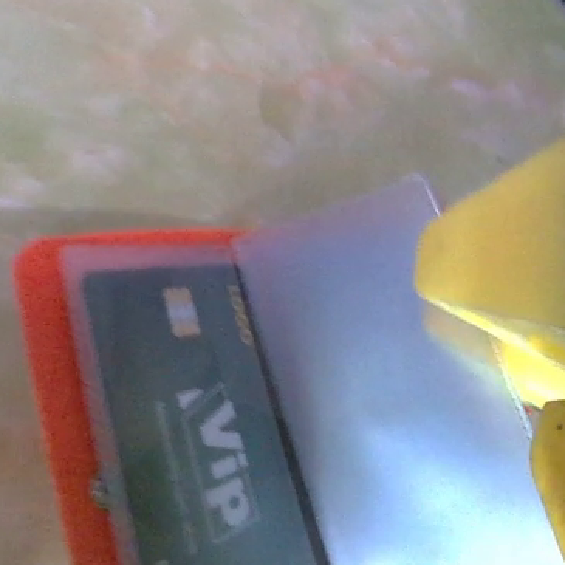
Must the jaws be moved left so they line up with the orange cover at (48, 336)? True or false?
True
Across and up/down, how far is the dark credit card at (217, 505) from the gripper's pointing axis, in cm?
Left: 0.2 centimeters, down: 4.0 centimeters
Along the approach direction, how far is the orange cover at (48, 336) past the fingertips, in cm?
2.2 centimeters
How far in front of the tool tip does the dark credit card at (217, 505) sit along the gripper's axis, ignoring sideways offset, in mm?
8 millimeters
